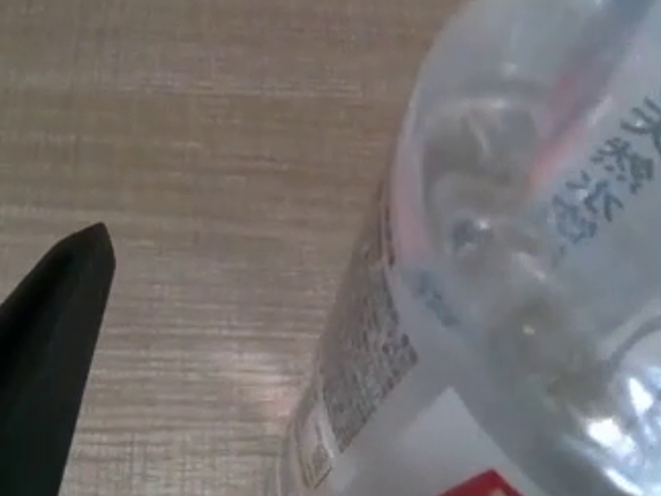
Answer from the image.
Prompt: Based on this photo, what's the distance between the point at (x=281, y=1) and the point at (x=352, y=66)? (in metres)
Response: ~0.041 metres

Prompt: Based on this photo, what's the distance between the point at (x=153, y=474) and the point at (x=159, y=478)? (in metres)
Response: ~0.002 metres

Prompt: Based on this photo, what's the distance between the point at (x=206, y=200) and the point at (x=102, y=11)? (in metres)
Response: ~0.090 metres

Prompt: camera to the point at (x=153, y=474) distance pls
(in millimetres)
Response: ~178 millimetres

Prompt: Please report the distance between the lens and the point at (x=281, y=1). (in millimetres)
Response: ~265 millimetres

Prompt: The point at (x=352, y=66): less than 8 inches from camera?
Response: No

